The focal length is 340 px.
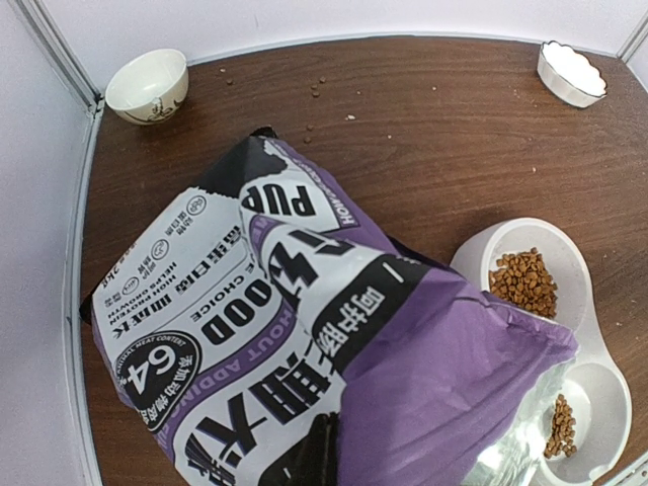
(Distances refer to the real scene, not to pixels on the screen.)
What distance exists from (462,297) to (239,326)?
9.8 centimetres

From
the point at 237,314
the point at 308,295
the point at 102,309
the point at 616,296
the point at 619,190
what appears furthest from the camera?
the point at 619,190

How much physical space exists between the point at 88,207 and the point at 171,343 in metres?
0.332

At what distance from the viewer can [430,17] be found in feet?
1.546

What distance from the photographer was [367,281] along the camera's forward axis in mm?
93

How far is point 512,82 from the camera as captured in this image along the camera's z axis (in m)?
0.450

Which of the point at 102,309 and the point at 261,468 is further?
the point at 102,309

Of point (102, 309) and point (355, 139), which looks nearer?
point (102, 309)

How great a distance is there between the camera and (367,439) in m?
0.066

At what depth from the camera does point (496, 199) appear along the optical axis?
37.1 cm

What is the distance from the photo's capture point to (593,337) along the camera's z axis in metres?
0.265

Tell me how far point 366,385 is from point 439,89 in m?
0.468

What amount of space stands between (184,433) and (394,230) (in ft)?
0.927

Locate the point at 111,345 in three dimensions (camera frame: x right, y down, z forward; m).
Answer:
(-0.127, 0.053, 0.164)

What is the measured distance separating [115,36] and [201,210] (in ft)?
1.436

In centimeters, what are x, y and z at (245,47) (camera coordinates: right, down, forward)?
(-13.8, -32.7, 46.1)

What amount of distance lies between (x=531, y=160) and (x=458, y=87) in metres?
0.150

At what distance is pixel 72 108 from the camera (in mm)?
411

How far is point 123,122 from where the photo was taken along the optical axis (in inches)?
16.05

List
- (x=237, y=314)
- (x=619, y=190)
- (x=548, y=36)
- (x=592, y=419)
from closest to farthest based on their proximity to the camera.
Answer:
1. (x=237, y=314)
2. (x=592, y=419)
3. (x=619, y=190)
4. (x=548, y=36)

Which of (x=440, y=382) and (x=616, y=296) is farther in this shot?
(x=616, y=296)

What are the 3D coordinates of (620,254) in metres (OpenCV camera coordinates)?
(0.392, 0.001, 0.352)

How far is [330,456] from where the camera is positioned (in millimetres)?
65
